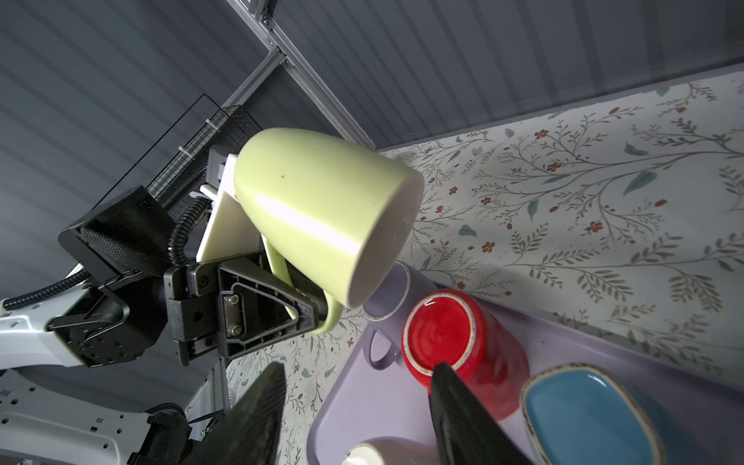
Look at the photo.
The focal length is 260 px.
With view-space z negative in front of the camera, would the red mug at x=453, y=333 or the light green mug at x=329, y=200 have a z of smaller magnitude? Answer the red mug at x=453, y=333 or the light green mug at x=329, y=200. The light green mug.
Is the statement 'the red mug at x=453, y=333 is to the left of the gripper, as the camera sees it' false or true? False.
Camera's view: is rightward or leftward the way to push the light green mug at x=329, y=200 so it ends up touching the red mug at x=453, y=333? Rightward.
